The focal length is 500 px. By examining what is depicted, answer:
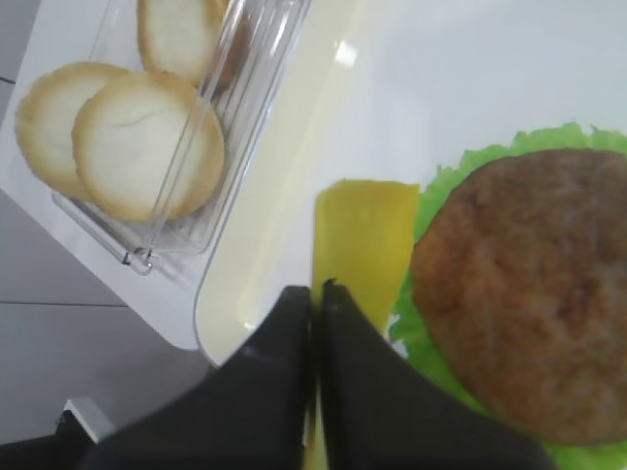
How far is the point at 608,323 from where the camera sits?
0.470ft

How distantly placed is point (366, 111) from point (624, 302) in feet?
0.519

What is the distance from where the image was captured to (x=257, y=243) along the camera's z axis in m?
0.291

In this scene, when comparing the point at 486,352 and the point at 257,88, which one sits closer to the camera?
the point at 486,352

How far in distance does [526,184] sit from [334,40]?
0.509 ft

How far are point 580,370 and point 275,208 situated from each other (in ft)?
0.596

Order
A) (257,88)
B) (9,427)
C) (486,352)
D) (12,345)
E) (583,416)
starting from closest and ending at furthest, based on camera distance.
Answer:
(583,416), (486,352), (257,88), (12,345), (9,427)

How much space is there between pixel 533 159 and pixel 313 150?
14.0 centimetres

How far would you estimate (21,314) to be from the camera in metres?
1.049

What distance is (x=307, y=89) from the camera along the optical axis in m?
0.276

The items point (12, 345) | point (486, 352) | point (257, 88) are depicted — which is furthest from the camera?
point (12, 345)

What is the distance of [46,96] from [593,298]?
12.70 inches

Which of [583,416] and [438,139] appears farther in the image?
[438,139]

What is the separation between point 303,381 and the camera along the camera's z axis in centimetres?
10.2

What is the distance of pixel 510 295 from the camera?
16.2 centimetres

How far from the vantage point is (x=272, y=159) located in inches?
11.00

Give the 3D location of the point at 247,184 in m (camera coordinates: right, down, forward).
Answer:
(-0.036, -0.028, 0.277)

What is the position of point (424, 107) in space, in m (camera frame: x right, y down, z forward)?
(0.053, -0.061, 0.242)

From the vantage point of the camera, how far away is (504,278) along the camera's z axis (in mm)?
164

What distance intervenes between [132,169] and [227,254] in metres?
0.081

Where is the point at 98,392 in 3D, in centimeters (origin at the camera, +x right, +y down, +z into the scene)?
(-54.3, 39.6, 130.1)

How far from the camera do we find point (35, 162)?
0.324 meters

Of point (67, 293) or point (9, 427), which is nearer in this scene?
point (67, 293)
